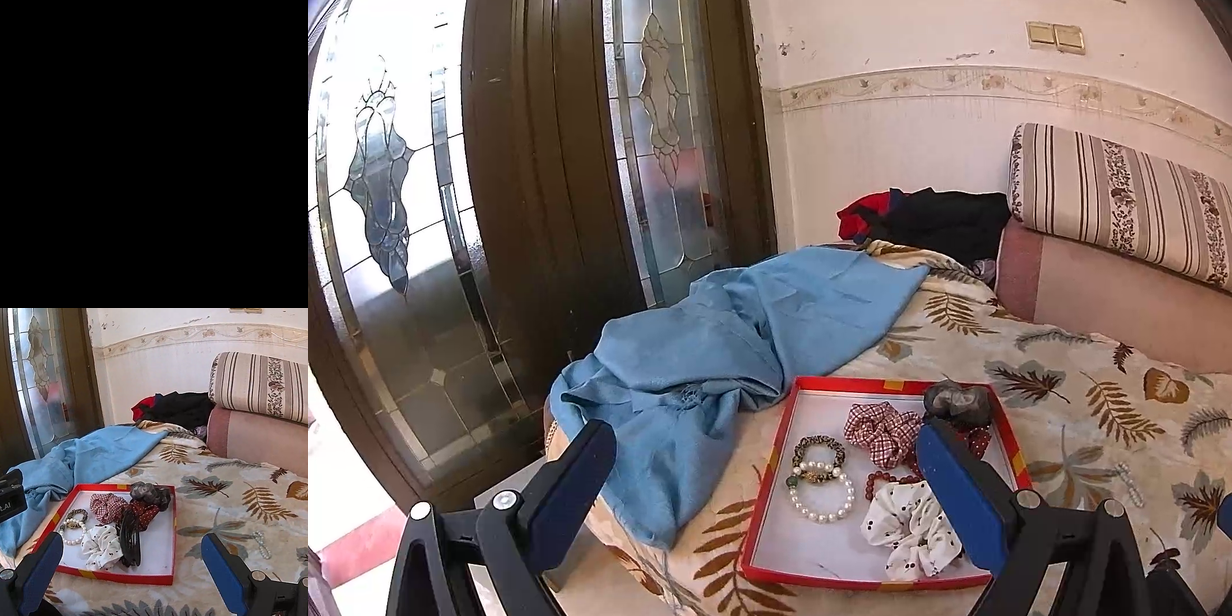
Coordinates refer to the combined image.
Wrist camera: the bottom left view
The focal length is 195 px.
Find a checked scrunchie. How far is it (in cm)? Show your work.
Position in the image: (107, 506)
Edges: (90, 509), (124, 508)
Span in pixels = sqrt((124 - 90)^2 + (509 - 508)^2) = 34 px
Physical span ≈ 7.5 cm
Depth = focal length * physical span / span in pixels = 195 * 7.5 / 34 = 43.0 cm
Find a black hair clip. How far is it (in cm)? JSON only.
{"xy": [131, 538], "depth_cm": 33.5}
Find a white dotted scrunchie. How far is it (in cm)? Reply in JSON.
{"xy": [100, 544], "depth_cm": 32.4}
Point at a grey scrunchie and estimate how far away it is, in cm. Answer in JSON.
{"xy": [145, 492], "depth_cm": 41.1}
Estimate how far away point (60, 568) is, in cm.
30.6
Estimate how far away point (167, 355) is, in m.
0.951
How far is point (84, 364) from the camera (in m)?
1.166
